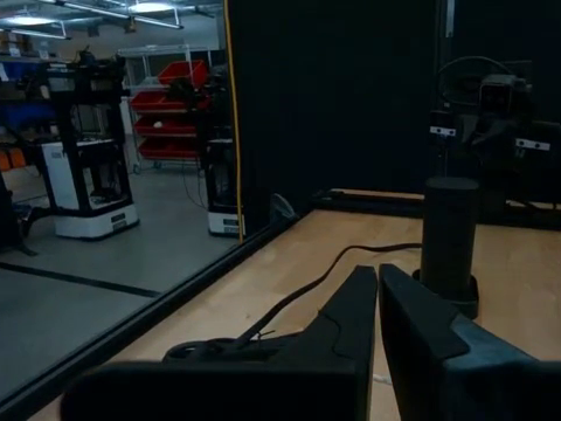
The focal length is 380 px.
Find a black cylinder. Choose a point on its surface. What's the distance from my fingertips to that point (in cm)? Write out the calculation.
Where the fingertips would meet: pixel (373, 280), depth ≈ 11.0 cm
Black cylinder: pixel (454, 194), depth ≈ 40.7 cm
Ahead = object depth − fingertip depth = 40.7 − 11.0 = 29.7 cm
Right of the fingertips ≈ 11.4 cm
Down from the fingertips ≈ -4.0 cm
Total distance = √(ahead² + right² + down²) = √(29.7² + 11.4² + (-4.0)²) = 32.1 cm
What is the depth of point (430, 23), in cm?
113.8
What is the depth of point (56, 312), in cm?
209.3
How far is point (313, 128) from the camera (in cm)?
141.5
